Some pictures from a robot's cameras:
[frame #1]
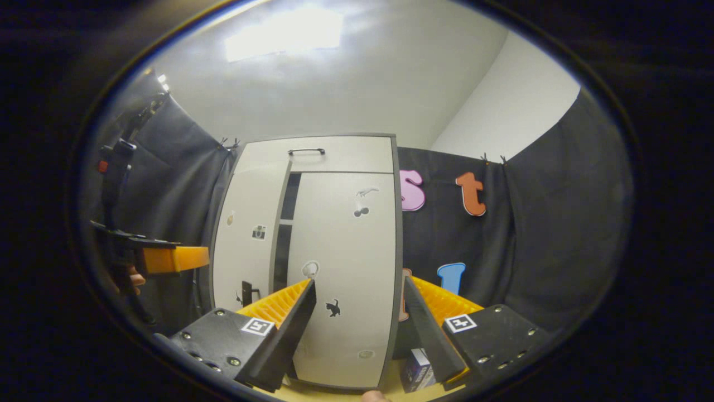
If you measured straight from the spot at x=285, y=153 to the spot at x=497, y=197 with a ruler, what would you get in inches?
39.9

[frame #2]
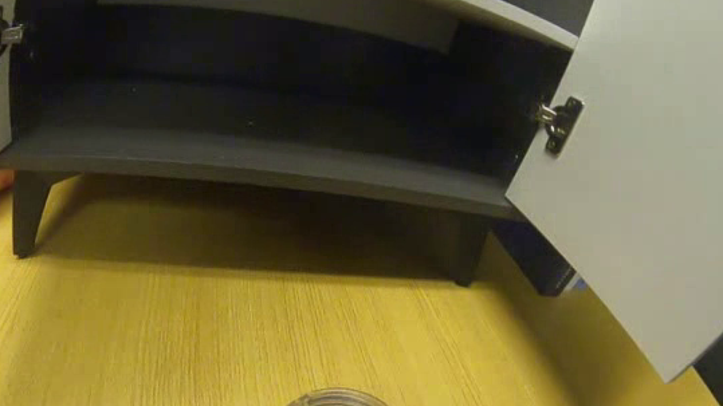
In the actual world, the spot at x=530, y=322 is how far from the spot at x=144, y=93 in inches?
19.4

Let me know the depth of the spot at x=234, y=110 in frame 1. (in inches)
46.2

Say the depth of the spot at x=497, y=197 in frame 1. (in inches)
29.3

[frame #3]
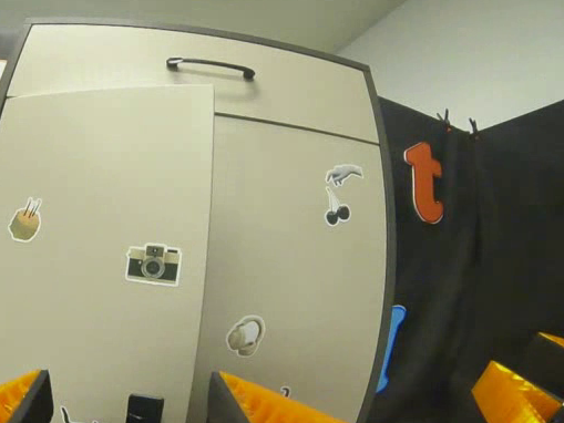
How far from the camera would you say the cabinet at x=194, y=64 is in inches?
15.1

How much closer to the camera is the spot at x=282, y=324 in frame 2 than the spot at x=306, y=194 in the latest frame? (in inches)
2.6

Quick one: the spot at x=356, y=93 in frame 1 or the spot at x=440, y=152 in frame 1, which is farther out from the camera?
spot at x=356, y=93 in frame 1

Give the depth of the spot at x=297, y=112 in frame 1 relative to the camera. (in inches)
54.2

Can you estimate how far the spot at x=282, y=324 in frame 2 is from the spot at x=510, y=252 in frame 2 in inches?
13.3

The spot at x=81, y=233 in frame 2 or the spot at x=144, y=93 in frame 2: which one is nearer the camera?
spot at x=81, y=233 in frame 2

